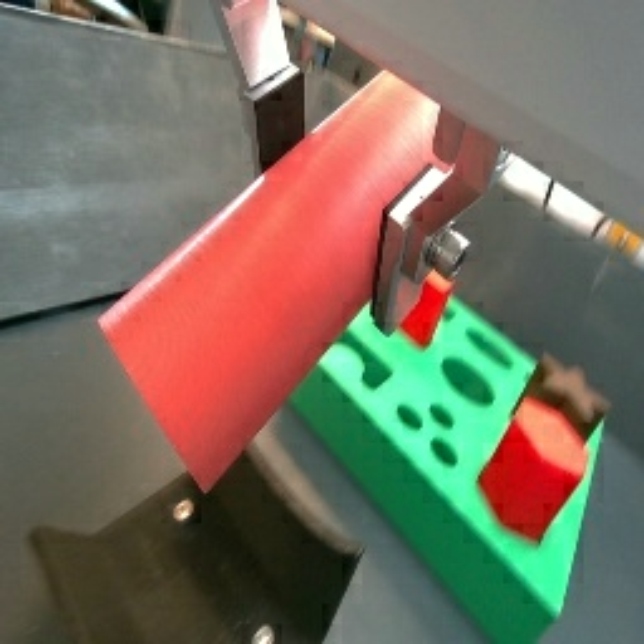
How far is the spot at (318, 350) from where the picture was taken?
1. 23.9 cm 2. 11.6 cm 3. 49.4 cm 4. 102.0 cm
2.

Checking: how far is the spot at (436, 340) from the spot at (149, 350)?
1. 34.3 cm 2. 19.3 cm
1.

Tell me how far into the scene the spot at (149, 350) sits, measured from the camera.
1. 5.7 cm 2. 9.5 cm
2.

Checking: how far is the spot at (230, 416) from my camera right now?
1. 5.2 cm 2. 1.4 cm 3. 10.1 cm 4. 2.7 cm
3.

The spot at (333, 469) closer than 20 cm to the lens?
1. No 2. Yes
1.

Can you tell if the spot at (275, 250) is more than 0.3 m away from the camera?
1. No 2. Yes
1.

